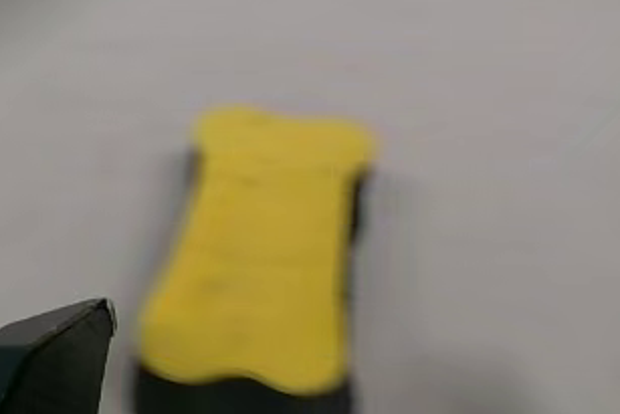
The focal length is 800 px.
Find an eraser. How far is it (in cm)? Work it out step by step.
Position in the image: (255, 273)
Opposite edges: (160, 271), (349, 288)
Size in the image = √((349 - 160)² + (288 - 271)²) = 190 px
True size ≈ 3.1 cm
Distance = focal length · true size / size in the image = 800 · 3.1 / 190 = 13.1 cm
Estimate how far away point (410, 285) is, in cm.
15.5
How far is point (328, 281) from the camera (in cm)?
13.3
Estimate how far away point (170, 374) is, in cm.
11.8
